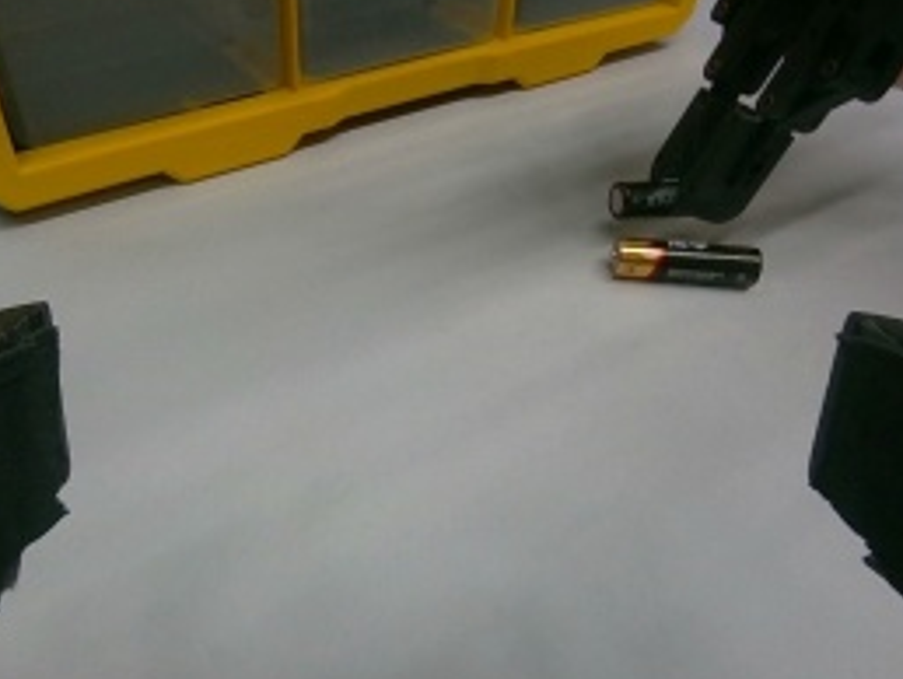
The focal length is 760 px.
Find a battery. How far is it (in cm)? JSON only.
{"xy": [652, 260], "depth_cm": 26.9}
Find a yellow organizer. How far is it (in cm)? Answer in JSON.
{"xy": [141, 29], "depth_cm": 28.5}
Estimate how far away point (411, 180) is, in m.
0.33
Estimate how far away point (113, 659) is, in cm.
16.6
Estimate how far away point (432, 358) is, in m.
0.24
